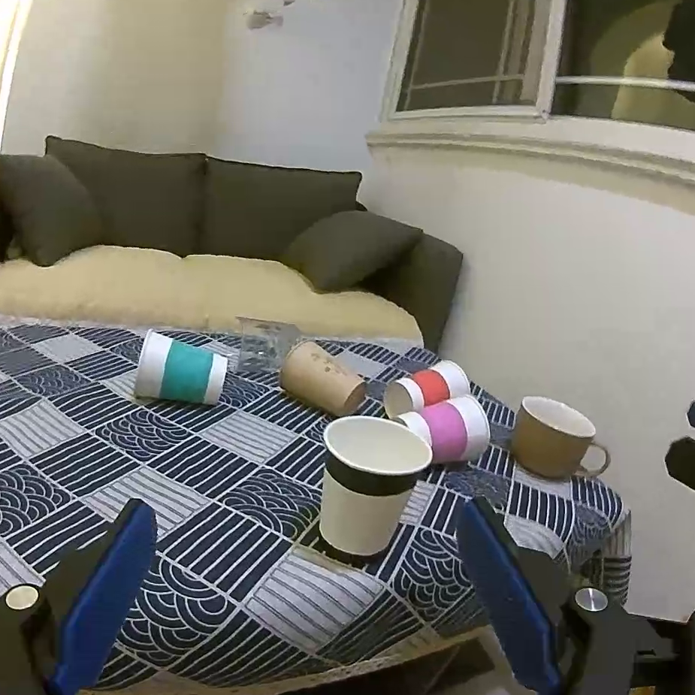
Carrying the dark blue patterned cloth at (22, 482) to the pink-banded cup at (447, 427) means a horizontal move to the right in the frame.
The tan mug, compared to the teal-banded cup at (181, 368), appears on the right side in the image.
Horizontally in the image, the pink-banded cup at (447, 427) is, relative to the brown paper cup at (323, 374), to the right.
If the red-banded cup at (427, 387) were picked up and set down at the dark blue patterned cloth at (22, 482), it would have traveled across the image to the left.
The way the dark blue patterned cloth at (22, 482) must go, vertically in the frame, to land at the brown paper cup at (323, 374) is up.
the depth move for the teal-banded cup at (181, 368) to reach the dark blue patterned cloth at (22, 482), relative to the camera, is closer
